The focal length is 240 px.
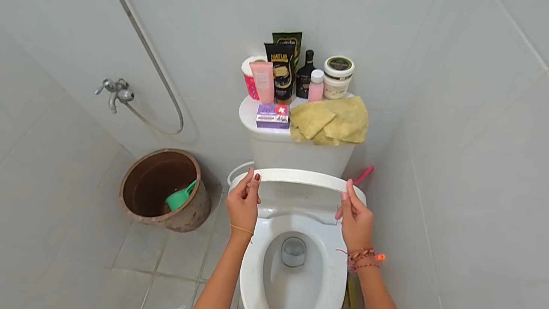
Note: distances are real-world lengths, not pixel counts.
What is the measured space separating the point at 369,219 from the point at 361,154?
26.28 inches

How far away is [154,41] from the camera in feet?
2.450

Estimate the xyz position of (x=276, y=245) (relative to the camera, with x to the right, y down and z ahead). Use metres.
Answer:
(0.010, 0.380, 1.008)

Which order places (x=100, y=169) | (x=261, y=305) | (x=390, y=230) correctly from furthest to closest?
(x=100, y=169)
(x=390, y=230)
(x=261, y=305)

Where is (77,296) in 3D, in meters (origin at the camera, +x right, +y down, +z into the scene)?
(-0.930, 0.670, 1.138)

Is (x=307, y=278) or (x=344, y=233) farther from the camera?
(x=307, y=278)

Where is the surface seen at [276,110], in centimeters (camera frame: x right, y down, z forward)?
(0.5, -12.4, 67.2)

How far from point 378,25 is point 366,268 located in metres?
0.637

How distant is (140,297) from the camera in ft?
4.052

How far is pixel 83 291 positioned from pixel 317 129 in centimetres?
137.0

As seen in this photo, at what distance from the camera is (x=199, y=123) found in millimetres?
1013

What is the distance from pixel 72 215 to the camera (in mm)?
1138

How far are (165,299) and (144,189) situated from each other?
0.591m

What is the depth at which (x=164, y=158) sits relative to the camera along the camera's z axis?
132.8 cm

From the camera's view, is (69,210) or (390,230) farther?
(69,210)

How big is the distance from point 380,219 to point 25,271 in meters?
1.435

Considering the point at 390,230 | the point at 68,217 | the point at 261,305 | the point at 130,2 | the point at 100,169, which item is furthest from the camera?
the point at 100,169

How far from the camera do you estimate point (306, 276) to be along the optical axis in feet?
3.306

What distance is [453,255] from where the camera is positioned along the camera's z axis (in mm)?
517

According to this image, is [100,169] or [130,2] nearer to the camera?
[130,2]

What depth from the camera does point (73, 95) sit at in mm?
998

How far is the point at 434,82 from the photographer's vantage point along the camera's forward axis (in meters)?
0.601

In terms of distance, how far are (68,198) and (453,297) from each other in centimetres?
146.5
